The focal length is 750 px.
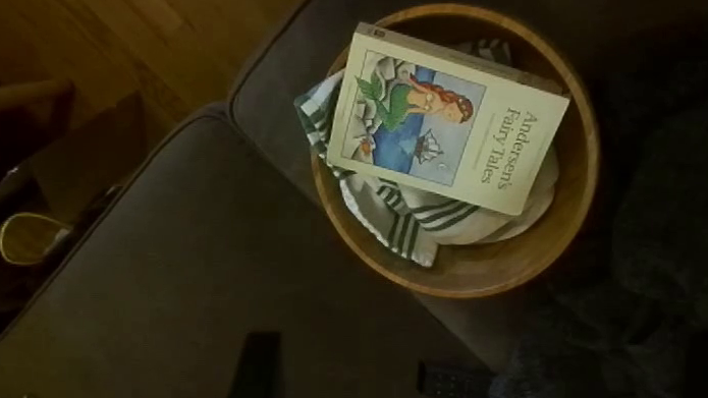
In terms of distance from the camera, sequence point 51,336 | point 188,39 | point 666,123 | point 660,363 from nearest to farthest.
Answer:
point 666,123, point 660,363, point 51,336, point 188,39

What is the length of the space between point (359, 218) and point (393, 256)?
46 mm

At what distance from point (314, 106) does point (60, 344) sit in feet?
1.990

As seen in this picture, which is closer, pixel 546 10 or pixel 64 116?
pixel 546 10

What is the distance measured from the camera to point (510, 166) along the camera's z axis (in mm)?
567

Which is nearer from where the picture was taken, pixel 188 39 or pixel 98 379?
pixel 98 379

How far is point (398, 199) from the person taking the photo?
0.639m

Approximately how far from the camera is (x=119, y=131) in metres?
1.305

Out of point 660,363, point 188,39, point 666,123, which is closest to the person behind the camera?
point 666,123

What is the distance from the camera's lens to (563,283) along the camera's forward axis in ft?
2.312

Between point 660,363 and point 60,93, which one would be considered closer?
point 660,363

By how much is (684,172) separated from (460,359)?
397mm

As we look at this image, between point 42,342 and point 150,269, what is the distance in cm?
22.7

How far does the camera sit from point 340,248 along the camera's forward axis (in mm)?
878

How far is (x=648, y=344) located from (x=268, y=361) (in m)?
0.618

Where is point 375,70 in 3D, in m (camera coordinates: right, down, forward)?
(0.016, -0.093, 0.559)

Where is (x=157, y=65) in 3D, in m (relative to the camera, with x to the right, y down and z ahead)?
(-0.346, -0.233, 1.337)

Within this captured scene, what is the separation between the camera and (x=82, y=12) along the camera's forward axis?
133.4cm

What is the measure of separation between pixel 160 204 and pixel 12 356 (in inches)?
14.44

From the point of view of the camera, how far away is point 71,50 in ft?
4.478

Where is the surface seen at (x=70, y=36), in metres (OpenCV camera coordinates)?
(-0.503, -0.287, 1.353)

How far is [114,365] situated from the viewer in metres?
1.009

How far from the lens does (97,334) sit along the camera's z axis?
0.996 meters
